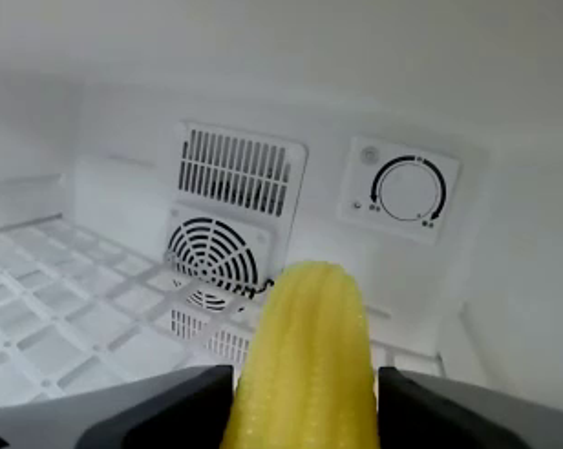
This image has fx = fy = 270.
Operator: Is the gap between the camera and the fan grille near (216, 256) smaller than 500 mm? Answer yes or no.
Robot: yes
Operator: Can you tell if the thermostat dial near (412, 190) is more than 100 mm away from the camera? Answer yes or no.
Robot: yes
Operator: depth from camera for point (203, 177)
Give it in mm. Reply in plain English.
Robot: Somewhere near 205 mm.
Operator: How far is point (269, 252) from me, looking through this camera? Give it in mm. Reply in plain English.
Robot: Estimated at 198 mm.
Operator: Point (227, 123) is less than 300 mm from camera, true? Answer yes or no.
Robot: yes
Operator: What's the z-distance of point (518, 72) from the camera? Give it in mm. Reply in plain English.
Robot: Looks like 123 mm.
Operator: Tell me the distance between point (308, 15) and the thermostat dial near (412, 190). Give it in mm. Reply in plain English.
Robot: Around 135 mm, point to point.
Operator: Tell me how far into the scene point (141, 271) sits, measured from the camera. Give it in mm. Reply in plain English.
Robot: The depth is 225 mm.
